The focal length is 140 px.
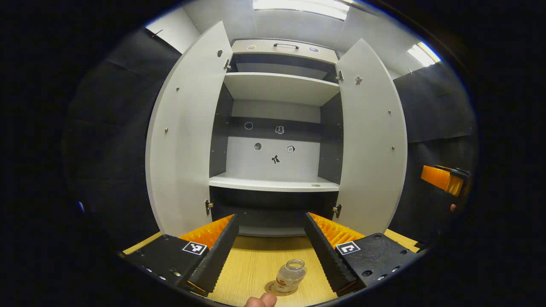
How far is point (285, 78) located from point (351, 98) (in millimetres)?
250

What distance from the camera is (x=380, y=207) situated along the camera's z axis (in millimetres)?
223

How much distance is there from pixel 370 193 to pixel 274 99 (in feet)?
2.00

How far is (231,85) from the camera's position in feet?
1.60

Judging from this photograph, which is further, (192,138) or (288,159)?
(288,159)

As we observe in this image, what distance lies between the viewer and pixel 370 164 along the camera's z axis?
0.29 m

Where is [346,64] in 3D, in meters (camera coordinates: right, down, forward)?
(0.280, -0.392, 0.348)

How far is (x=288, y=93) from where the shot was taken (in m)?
0.55

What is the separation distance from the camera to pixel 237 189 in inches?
25.71

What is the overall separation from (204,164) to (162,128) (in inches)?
8.20

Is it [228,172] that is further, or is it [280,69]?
[228,172]

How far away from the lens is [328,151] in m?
0.58

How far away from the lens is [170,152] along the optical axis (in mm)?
195

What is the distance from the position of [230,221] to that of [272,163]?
55.7 cm

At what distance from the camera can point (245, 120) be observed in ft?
2.13

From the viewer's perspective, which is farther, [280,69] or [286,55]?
[280,69]

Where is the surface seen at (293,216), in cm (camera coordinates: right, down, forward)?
(9.7, 32.5, 57.2)
